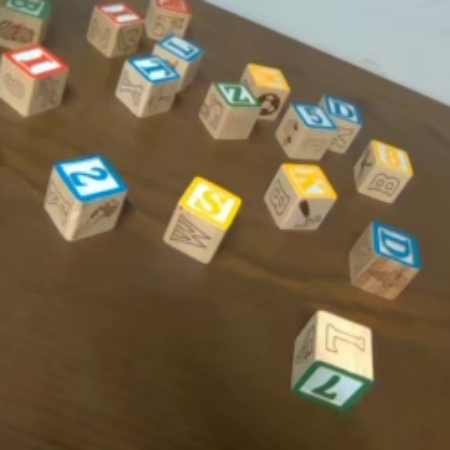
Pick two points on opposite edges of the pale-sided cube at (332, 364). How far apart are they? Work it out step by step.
True size ≈ 4.1 cm
Edge pixels: (319, 401), (349, 320)
Size in the image = √((349 - 319)² + (401 - 320)²) = 86 px
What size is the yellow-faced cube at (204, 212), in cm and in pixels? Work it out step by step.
True size ≈ 4.1 cm
Edge pixels: (184, 251), (219, 186)
Size in the image = √((219 - 184)² + (251 - 186)²) = 74 px
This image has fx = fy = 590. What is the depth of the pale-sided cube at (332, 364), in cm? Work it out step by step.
Distance = focal length × true size / size in the image = 590 × 4.1 / 86 = 28.1 cm
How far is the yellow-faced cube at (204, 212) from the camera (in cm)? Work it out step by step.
Distance = focal length × true size / size in the image = 590 × 4.1 / 74 = 32.7 cm
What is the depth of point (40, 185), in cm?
33.1
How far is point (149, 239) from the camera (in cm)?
32.9
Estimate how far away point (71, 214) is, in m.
0.298
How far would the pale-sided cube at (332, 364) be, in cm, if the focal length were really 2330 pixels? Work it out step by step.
Distance = focal length × true size / size in the image = 2330 × 4.1 / 86 = 111.1 cm
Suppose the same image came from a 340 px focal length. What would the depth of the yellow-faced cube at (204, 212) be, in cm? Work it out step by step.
Distance = focal length × true size / size in the image = 340 × 4.1 / 74 = 18.8 cm
